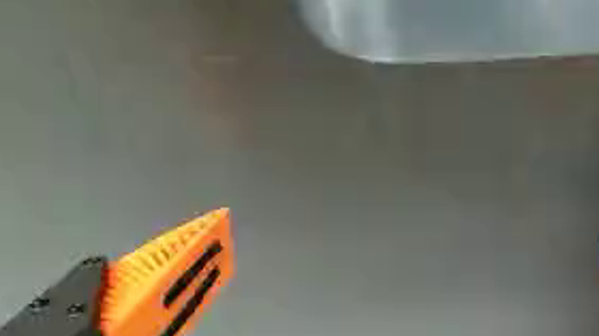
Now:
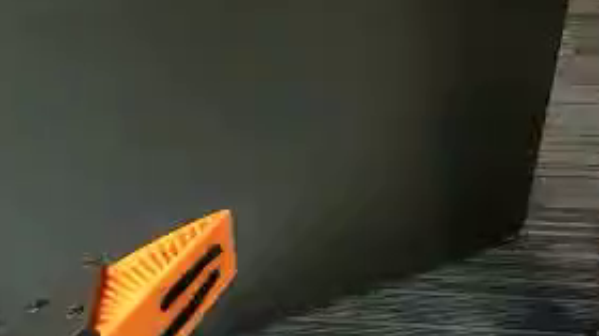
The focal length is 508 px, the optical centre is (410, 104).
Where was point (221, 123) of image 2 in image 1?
hidden
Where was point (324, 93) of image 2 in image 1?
hidden
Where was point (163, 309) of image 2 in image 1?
on the gripper
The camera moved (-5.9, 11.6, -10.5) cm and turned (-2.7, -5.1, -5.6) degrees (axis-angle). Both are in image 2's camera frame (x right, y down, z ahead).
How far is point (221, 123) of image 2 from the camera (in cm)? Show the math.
Match in image 1: hidden, so can't triangulate
Depth ≈ 64.4 cm
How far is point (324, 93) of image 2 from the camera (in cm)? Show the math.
Match in image 1: hidden, so can't triangulate
Depth ≈ 67.1 cm
